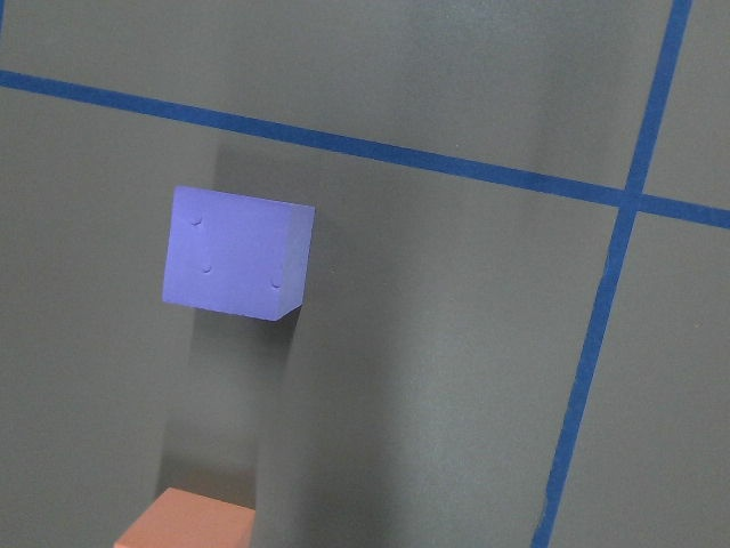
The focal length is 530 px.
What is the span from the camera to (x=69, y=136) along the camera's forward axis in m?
0.330

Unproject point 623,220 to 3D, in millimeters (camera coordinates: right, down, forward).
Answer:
(148, -29, 302)

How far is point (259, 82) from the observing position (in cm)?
31.5

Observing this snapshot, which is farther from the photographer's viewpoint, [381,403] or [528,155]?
[381,403]

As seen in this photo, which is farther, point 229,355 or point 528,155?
point 229,355

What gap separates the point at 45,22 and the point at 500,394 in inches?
14.25

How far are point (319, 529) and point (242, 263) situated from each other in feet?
0.618

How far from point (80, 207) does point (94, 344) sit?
89 mm

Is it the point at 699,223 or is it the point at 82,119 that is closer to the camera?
the point at 699,223

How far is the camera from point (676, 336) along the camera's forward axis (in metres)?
0.305

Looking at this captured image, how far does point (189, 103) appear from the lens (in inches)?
12.62

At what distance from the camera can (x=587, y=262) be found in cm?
30.6

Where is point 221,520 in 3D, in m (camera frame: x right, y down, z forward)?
(-0.089, 0.154, 0.325)

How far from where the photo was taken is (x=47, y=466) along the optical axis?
1.160 ft

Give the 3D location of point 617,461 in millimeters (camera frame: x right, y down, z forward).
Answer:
(152, 114, 316)

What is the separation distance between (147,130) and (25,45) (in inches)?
3.75

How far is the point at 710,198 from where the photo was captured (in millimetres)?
296

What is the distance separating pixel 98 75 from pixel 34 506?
290 mm

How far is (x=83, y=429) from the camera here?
13.71 inches

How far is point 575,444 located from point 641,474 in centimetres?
4.3

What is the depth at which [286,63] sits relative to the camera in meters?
0.312
